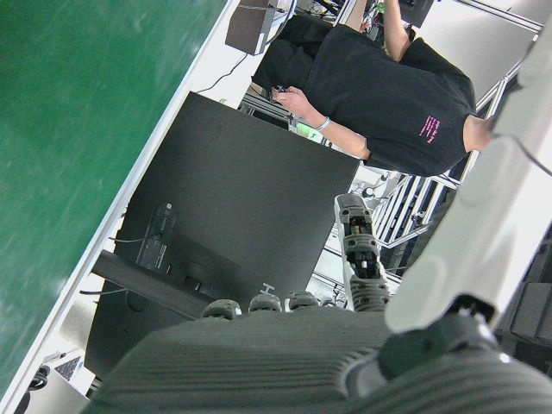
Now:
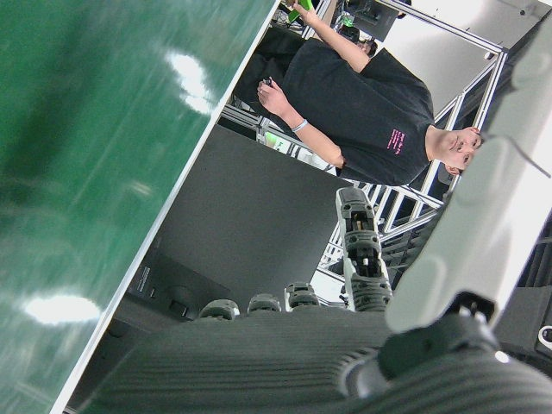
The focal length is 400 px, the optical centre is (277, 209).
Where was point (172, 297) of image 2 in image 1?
[187, 273]
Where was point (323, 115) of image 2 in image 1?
[351, 102]
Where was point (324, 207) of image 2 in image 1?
[333, 185]
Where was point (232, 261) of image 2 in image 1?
[243, 239]
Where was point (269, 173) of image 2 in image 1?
[279, 152]
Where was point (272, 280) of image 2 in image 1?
[282, 258]
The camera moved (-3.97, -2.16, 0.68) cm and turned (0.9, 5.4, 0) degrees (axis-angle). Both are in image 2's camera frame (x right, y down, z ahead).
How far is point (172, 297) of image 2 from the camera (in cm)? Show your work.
Same point in image 1: (187, 273)
Lens distortion: small
Without the rotation = (187, 273) rotated by (-0.9, -5.4, 0) degrees = (146, 281)
Shift in x = 146 - 172 = -26 px
Pixels from centre = 146 - 277 = -131 px
Depth = (focal length × move right - pixels from centre × move ahead) / shift = (400 × (-3.97) - (-131) × 0.68) / (-26) = (-1588 - (-89.08)) / (-26) = -1498.92 / (-26) = 57.7 cm
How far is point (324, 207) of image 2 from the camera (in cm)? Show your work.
Same point in image 1: (333, 185)
Lens distortion: small
Without the rotation = (333, 185) rotated by (-0.9, -5.4, 0) degrees = (295, 191)
Shift in x = 295 - 324 = -29 px
Pixels from centre = 295 - 277 = 18 px
Depth = (focal length × move right - pixels from centre × move ahead) / shift = (400 × (-3.97) - 18 × 0.68) / (-29) = (-1588 - 12.24) / (-29) = -1600.24 / (-29) = 55.2 cm
